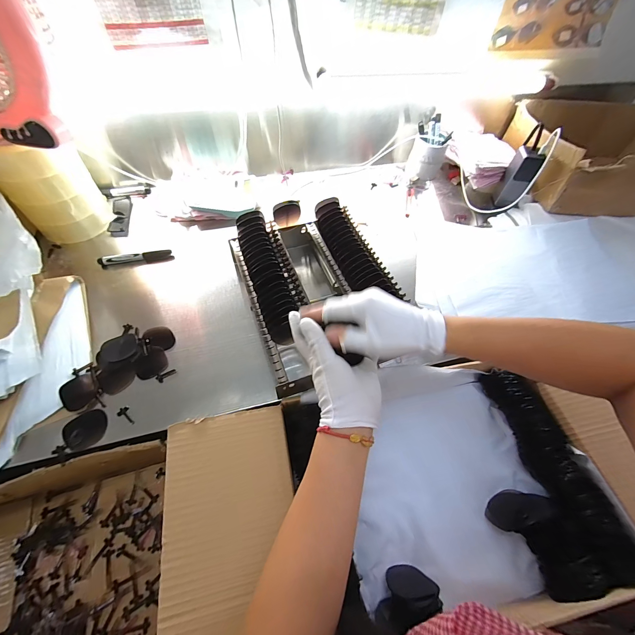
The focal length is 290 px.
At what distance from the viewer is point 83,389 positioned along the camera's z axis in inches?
17.19

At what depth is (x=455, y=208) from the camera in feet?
2.498

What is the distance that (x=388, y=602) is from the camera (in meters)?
0.351

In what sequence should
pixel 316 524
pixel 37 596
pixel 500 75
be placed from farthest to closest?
pixel 500 75 → pixel 37 596 → pixel 316 524

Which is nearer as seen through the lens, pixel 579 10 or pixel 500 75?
pixel 579 10

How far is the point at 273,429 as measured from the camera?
0.388m

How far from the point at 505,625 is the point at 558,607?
0.232m

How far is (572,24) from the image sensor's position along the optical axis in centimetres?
66.6

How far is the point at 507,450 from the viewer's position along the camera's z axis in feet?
1.457

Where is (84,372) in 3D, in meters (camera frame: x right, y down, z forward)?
(-0.359, 0.084, 0.444)

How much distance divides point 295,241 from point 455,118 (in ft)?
2.014

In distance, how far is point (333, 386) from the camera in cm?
29.7

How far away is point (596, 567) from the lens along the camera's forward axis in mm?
342

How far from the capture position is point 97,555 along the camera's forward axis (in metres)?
0.430

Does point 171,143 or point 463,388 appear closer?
point 463,388

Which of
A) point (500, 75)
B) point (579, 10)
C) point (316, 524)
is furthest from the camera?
point (500, 75)

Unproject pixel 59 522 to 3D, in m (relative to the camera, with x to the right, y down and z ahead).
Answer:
(-0.401, 0.318, 0.448)

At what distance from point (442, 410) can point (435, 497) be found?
124mm

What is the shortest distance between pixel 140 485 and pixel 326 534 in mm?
389

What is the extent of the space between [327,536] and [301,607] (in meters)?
0.050

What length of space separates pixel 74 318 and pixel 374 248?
0.605 metres

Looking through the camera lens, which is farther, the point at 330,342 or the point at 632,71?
the point at 632,71

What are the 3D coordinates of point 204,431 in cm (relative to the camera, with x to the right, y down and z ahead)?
(-14.6, 14.7, 37.2)
